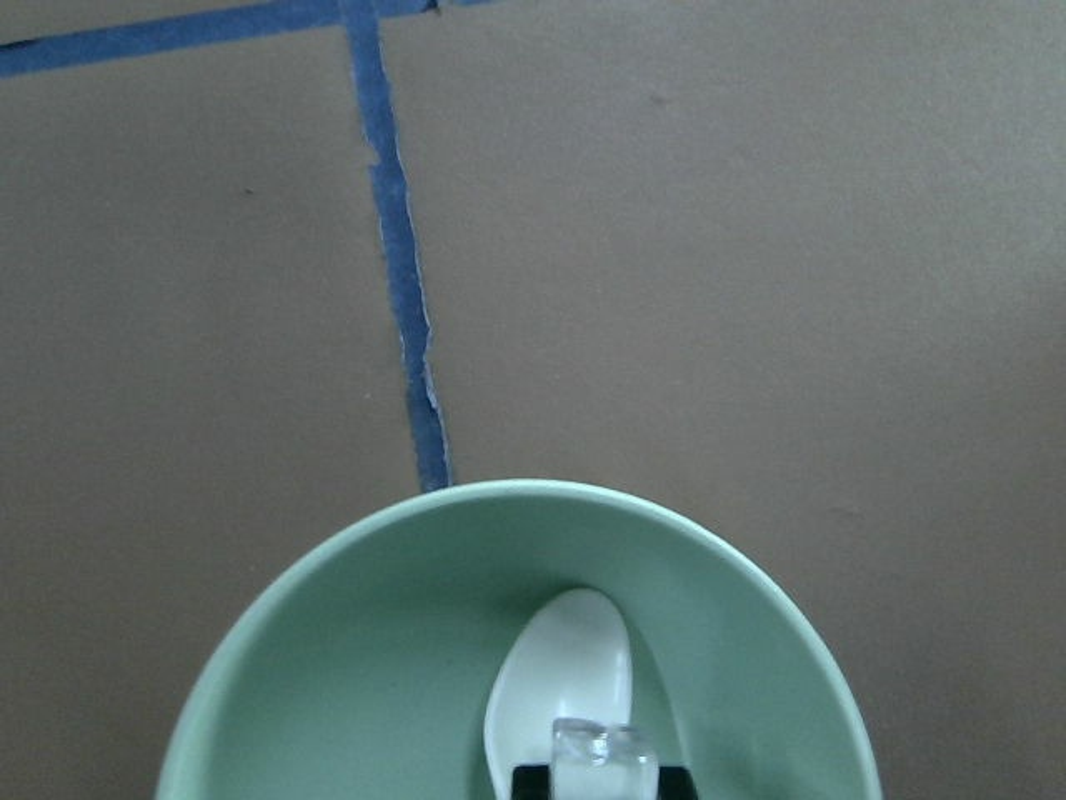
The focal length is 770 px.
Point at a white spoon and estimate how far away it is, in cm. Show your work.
Location: (568, 667)
Opposite edges: (484, 729), (626, 637)
Apparent span = sqrt((626 - 484)**2 + (729 - 637)**2) = 169 px
Actual span ~ 4.0 cm
Distance = focal length * actual span / apparent span = 770 * 4.0 / 169 = 18.2 cm
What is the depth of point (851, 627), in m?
0.204
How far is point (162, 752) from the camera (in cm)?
19.3
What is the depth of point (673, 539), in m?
0.151
